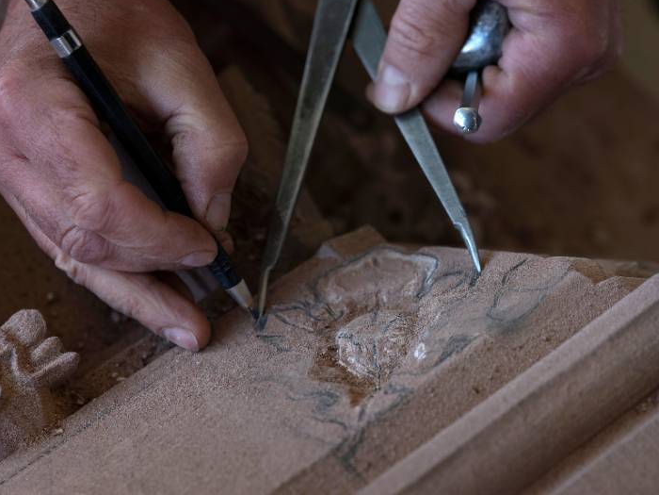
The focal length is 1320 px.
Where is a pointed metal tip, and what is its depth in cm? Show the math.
Pixel: (470, 242)
Opposite edges: (462, 221), (480, 273)
Size in pixels = √((480 - 462)² + (273 - 221)²) = 55 px
Actual size ≈ 2.0 cm
Distance from the camera = focal length · actual size / size in pixels = 1320 · 2.0 / 55 = 48.0 cm
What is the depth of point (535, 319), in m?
0.431
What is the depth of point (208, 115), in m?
0.477
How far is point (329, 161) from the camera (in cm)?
68.3
